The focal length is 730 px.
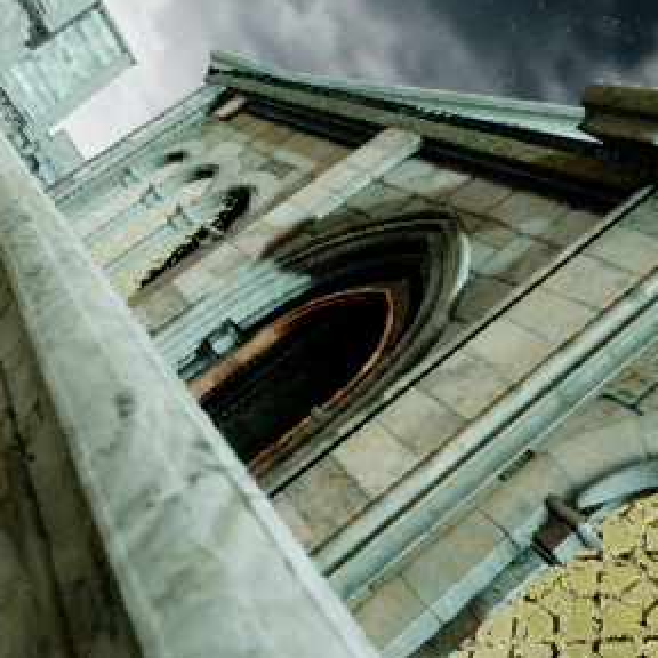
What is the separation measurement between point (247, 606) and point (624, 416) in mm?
3326

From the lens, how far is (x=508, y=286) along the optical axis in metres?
4.21

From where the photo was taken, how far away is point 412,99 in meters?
9.78

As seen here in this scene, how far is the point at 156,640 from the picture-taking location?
396mm

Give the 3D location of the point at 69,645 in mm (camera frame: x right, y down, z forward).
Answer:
(-196, 235, 555)

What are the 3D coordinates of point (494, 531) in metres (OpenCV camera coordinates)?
(0.69, 0.84, 3.25)

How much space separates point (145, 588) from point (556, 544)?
3.00 m

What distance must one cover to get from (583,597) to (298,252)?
45.2 ft

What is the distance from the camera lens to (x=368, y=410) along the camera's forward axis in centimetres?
381

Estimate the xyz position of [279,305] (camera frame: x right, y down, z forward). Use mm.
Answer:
(-375, -192, 5314)

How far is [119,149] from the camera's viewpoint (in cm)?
916

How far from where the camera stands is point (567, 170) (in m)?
4.67

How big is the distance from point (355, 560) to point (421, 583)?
30cm

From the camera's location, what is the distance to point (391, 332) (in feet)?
15.2

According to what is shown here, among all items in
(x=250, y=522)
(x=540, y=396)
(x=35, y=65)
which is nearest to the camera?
(x=250, y=522)

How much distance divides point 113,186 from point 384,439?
6.28 meters

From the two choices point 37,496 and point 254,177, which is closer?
point 37,496

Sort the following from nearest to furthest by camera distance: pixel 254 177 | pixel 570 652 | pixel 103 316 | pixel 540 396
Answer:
1. pixel 103 316
2. pixel 540 396
3. pixel 254 177
4. pixel 570 652

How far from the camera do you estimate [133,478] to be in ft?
1.63

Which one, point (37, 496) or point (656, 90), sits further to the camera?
point (656, 90)

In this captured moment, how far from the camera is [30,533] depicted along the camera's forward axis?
25.9 inches

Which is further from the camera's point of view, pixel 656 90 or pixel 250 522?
pixel 656 90

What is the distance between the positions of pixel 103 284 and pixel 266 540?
459 millimetres
